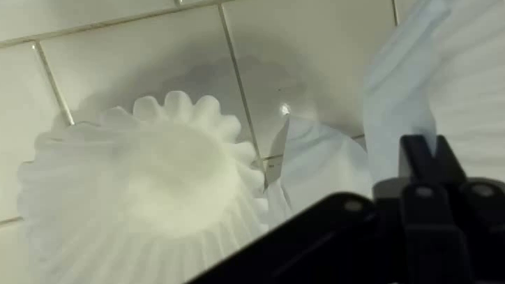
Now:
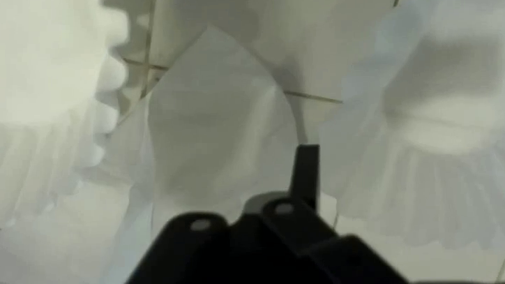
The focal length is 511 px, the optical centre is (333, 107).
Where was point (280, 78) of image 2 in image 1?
[346, 131]
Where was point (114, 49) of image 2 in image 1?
[250, 164]
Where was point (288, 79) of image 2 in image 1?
[351, 129]
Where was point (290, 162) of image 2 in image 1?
[376, 180]
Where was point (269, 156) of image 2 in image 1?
[361, 183]
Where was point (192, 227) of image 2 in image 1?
on the gripper
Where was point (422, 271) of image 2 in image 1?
hidden
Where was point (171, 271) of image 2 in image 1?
on the gripper
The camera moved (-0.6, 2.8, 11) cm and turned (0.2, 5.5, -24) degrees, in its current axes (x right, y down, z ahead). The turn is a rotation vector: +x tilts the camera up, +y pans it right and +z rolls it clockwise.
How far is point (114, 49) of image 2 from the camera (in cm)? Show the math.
Same point in image 1: (250, 164)
Lens distortion: small
Without the rotation = (250, 164) rotated by (-0.2, -5.5, 24) degrees = (183, 117)
Shift in x = 183 - 114 = 69 px
Pixels from centre = 183 - 333 = -150 px
Depth = (focal length * move right - pixels from centre * move ahead) / shift = (511 * (-0.6) - (-150) * 11) / 69 = (-306.6 - (-1650)) / 69 = 1343.4 / 69 = 19.5 cm
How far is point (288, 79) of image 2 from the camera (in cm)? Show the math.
Same point in image 1: (351, 129)
Lens distortion: small
Without the rotation = (351, 129) rotated by (-0.2, -5.5, 24) degrees = (292, 126)
Shift in y = 126 - 79 = 47 px
Pixels from centre = 126 - 107 = 19 px
Depth = (focal length * move down - pixels from centre * move ahead) / shift = (511 * 2.8 - 19 * 11) / 47 = (1430.8 - 209) / 47 = 1221.8 / 47 = 26.0 cm
